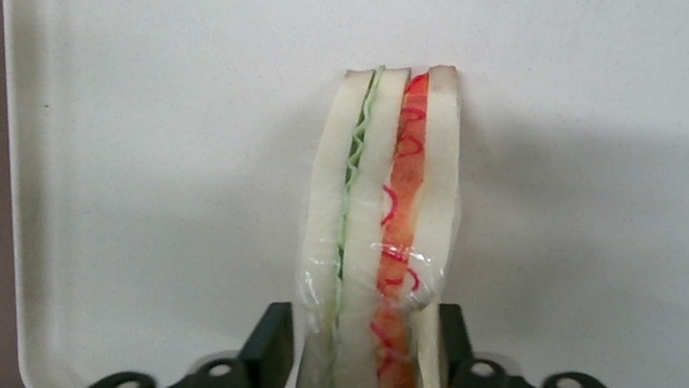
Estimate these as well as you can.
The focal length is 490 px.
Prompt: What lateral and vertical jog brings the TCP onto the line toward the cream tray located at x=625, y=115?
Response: right: 0.10 metres, then up: 0.07 metres

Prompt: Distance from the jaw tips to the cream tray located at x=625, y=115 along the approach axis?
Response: 0.04 metres

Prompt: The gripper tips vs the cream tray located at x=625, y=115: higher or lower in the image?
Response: lower

